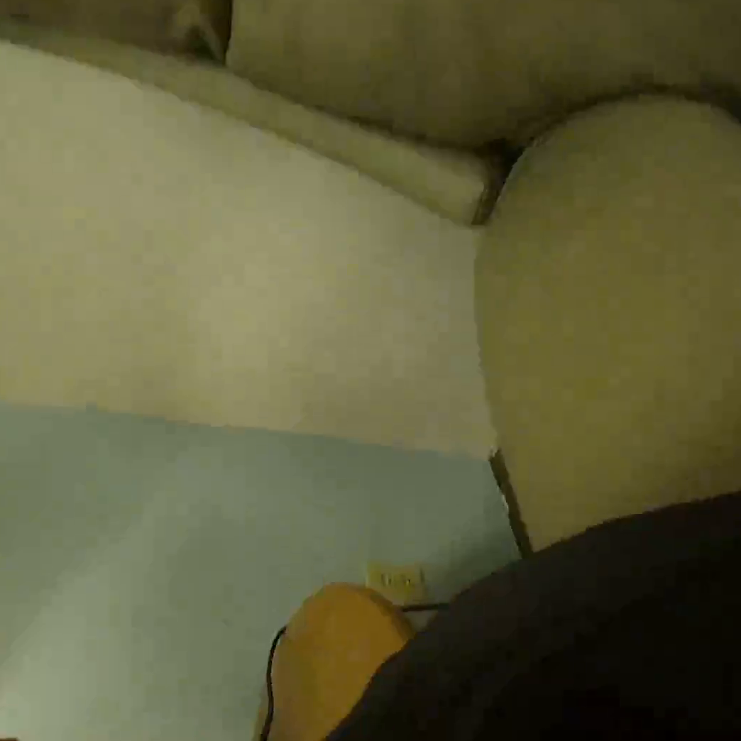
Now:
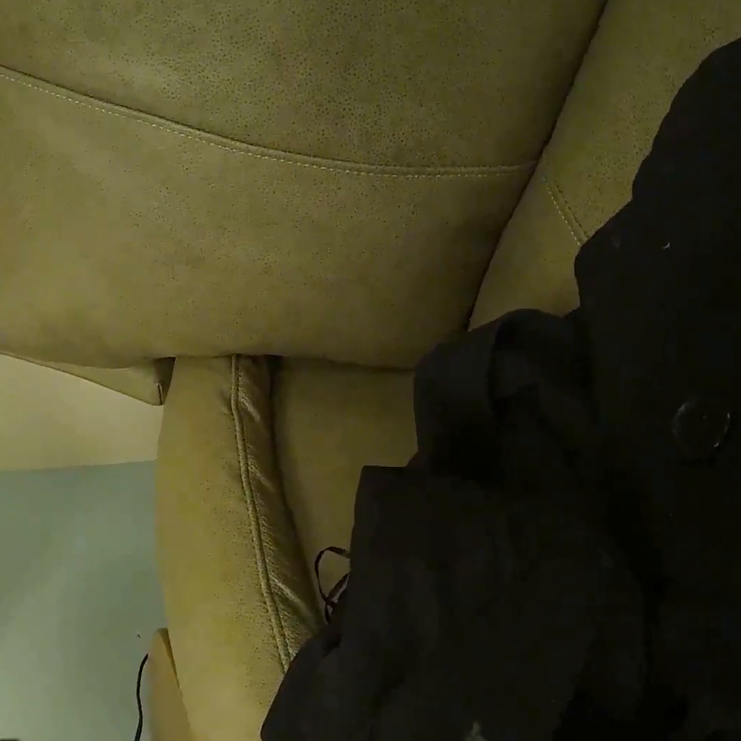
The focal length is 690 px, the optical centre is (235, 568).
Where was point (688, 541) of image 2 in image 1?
out of view
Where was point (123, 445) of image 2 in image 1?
[232, 407]
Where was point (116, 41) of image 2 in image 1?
out of view
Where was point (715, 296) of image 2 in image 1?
out of view
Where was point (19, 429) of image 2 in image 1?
[122, 363]
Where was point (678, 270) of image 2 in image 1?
out of view
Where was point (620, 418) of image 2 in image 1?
out of view
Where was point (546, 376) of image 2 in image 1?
out of view
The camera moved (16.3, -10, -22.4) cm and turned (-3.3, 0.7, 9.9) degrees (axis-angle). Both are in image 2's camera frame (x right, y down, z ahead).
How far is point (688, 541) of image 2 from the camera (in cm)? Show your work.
Match in image 1: out of view, so can't triangulate
Estimated depth: about 21.4 cm
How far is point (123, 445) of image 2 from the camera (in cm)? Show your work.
Match in image 1: (232, 407)
Lens distortion: small
Corrected for the turn = (232, 407) rotated by (3.3, -0.7, -9.9) degrees = (192, 368)
Disparity in y = 368 - 445 = -77 px
Pixels from centre = 368 - 568 = -200 px
Depth = (focal length * move down - pixels from centre * move ahead) / disparity = (690 * (-10) - (-200) * (-22.4)) / (-77) = (-6900 - 4480) / (-77) = -11380 / (-77) = 147.8 cm
